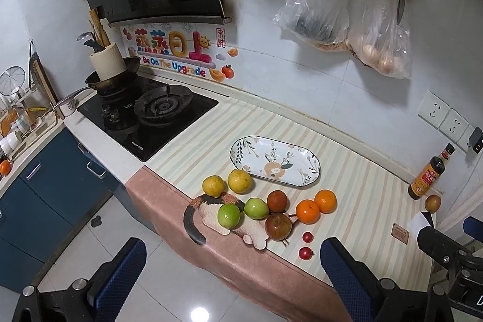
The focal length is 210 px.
<question>From the camera, how far is the green apple at [257, 209] (m)? Return JSON.</question>
<answer>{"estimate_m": 0.508}</answer>
<question>What would you say the width of the green apple at [257, 209] is (m)? Return JSON.</question>
<answer>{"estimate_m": 0.059}</answer>
<question>Teleop here, how wide is the yellow lemon at [212, 186] so I can set the jaws (m)? Return JSON.</question>
<answer>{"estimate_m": 0.056}</answer>
<question>In three-dimensional space, how far apart are the yellow lemon at [212, 186] and the striped cloth at [374, 200] (m)? Return JSON.</question>
<answer>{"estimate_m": 0.499}</answer>
